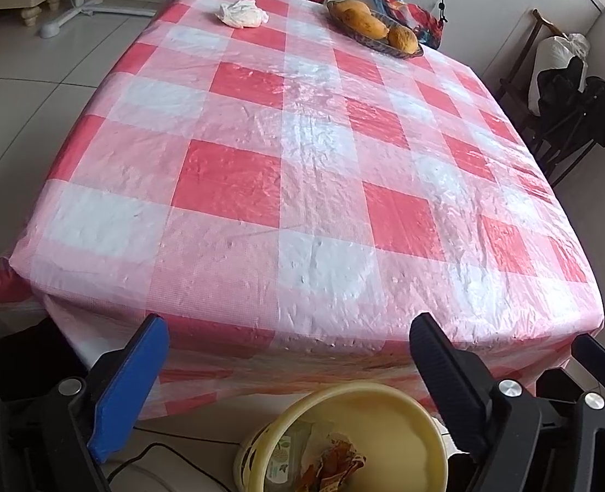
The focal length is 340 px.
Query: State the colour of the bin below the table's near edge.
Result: The bin is pale yellow.
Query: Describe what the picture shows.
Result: A table covered with a shiny red and white checked cloth has a crumpled white item and a basket of yellow-orange fruit at its far end, with a pale yellow bin holding some trash below its near edge and dark gripper fingers in the foreground.
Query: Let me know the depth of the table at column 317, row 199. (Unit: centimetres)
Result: 19.8
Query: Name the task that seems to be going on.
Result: Possibly clearing trash from the table into the bin.
